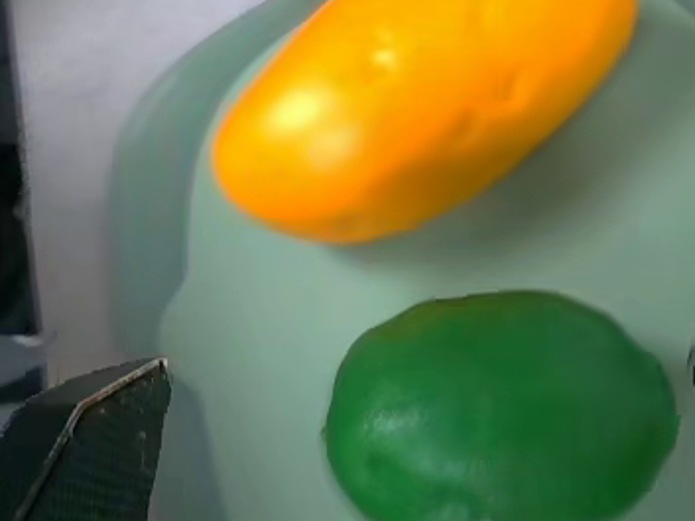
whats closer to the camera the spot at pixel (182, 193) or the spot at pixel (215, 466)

The spot at pixel (215, 466)

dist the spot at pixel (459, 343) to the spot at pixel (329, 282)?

0.070 m

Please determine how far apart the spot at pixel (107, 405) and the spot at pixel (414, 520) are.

0.083 m

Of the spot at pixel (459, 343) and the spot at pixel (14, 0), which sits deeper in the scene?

The spot at pixel (14, 0)

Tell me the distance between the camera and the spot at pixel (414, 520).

0.144 m

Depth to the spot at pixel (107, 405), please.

0.079 m

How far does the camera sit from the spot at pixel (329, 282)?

0.218 m

